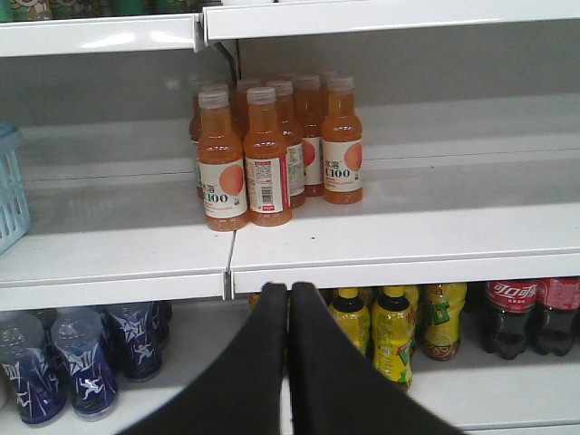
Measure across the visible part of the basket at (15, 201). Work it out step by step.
Real size ≈ 16.3 cm
Opposite edges: (15, 129), (15, 242)
Size in pixels = 242 − 129 = 113 px
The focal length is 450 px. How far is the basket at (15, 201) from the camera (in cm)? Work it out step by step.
Depth = focal length × real size / size in pixels = 450 × 16.3 / 113 = 64.9 cm
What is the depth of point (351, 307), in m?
0.680
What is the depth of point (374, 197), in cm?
74.9
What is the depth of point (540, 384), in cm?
74.3
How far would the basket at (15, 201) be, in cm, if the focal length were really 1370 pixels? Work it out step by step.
Depth = focal length × real size / size in pixels = 1370 × 16.3 / 113 = 197.6 cm
